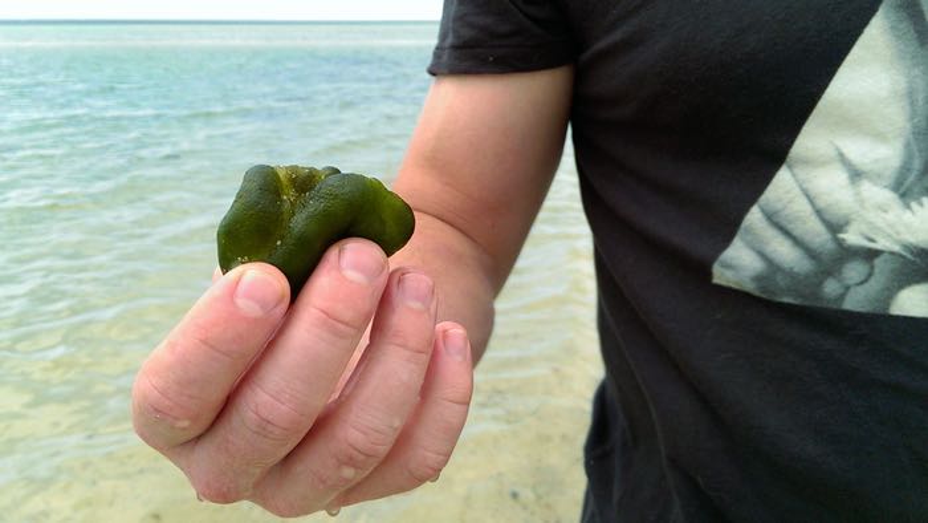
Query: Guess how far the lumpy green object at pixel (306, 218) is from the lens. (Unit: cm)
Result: Somewhere near 29.5 centimetres.
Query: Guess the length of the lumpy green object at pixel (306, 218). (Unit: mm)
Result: It's 57 millimetres long.
